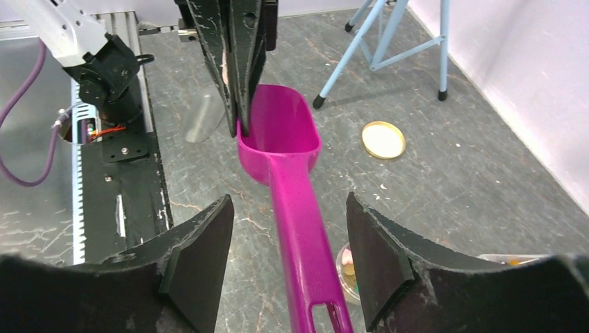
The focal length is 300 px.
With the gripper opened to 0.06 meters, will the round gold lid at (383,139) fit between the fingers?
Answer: no
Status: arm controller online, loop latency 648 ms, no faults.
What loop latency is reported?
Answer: The reported loop latency is 648 ms.
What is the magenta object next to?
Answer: The magenta object is between the two black gripper fingers in the foreground.
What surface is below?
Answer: A speckled grey floor
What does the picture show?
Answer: A robot's wrist camera looks past black gripper fingers at a bright magenta object with a scoop-like end, held by another gripper above a speckled grey floor.
